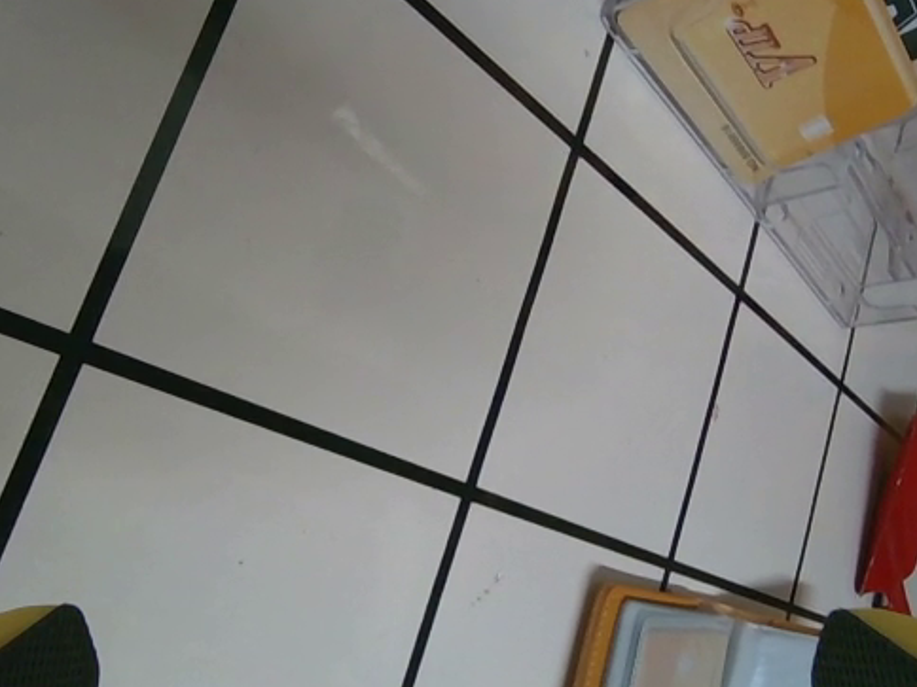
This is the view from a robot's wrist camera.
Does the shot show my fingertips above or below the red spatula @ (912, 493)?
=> below
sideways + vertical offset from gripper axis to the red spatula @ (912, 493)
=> right: 22.7cm, down: 14.4cm
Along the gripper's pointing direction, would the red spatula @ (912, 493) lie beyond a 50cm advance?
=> no
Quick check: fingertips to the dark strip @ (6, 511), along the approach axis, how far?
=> 3.1cm
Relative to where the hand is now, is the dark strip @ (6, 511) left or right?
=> left
